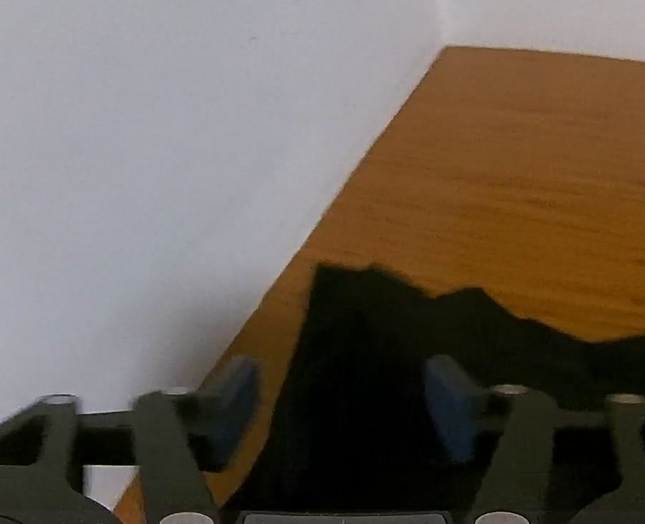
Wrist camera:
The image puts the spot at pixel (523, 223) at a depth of 34.9cm.
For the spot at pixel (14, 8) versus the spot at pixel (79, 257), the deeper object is the spot at pixel (79, 257).
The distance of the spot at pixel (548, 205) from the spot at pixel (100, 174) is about 28.9cm.
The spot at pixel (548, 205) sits 35.4cm from the camera.
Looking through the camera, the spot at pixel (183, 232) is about 26.5cm away.
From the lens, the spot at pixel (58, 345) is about 20.9cm away.
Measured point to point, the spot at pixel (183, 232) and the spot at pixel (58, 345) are 8.7cm apart.
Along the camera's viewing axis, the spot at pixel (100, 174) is 21.5cm out.
